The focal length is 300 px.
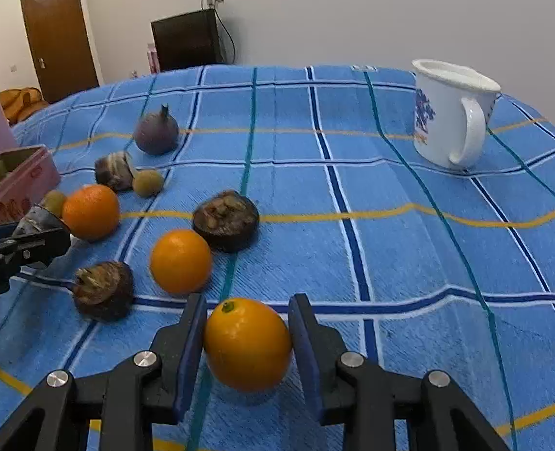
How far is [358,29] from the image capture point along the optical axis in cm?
107.5

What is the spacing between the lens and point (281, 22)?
1.297 m

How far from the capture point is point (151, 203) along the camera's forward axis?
0.230m

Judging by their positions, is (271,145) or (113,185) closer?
(113,185)

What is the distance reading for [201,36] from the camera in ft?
5.045

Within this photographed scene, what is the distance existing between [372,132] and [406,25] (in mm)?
1014

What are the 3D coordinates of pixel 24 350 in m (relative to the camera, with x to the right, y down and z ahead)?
(-0.151, 0.078, 0.120)

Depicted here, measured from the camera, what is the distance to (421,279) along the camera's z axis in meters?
0.157

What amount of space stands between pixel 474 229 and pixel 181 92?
381mm

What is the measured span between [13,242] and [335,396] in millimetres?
173

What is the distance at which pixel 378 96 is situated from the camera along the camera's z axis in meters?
0.340

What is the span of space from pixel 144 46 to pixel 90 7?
1716 mm

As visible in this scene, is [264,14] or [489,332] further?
[264,14]

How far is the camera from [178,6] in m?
1.677

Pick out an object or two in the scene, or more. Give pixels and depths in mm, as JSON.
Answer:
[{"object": "small orange", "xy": [247, 345], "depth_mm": 94}]

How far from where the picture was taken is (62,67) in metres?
2.901

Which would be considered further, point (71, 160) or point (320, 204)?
point (71, 160)

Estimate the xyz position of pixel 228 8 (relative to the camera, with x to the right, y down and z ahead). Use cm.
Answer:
(-25.8, -132.2, 143.9)
